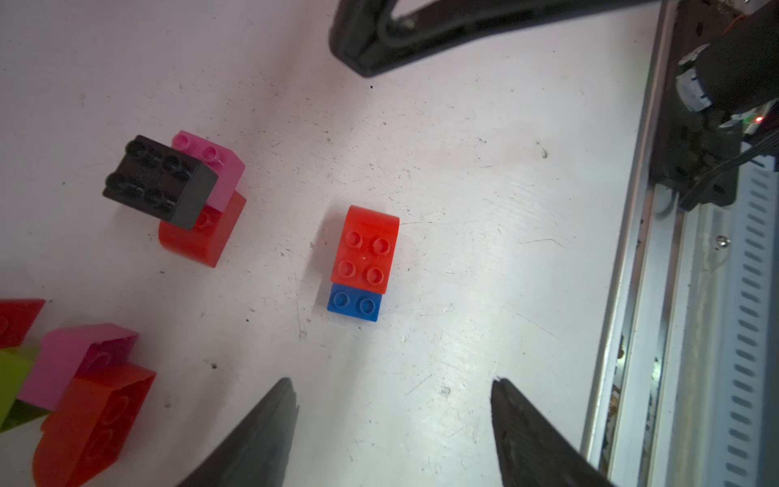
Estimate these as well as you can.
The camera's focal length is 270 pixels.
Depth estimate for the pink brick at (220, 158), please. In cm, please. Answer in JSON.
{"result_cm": 15.2}
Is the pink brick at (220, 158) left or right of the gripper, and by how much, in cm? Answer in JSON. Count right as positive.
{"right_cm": -9.5}
